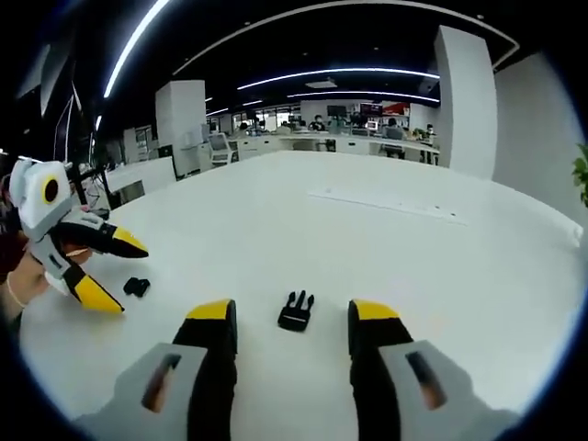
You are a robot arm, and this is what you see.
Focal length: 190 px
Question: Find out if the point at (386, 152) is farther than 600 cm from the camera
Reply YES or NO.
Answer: NO

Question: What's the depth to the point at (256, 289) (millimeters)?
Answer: roughly 147 mm

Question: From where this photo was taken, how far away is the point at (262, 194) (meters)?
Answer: roughly 0.353 m

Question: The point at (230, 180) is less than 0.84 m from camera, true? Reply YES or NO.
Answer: YES

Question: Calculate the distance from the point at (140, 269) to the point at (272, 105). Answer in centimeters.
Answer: roughly 576.4 cm

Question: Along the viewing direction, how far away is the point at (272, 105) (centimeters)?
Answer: roughly 484.3 cm

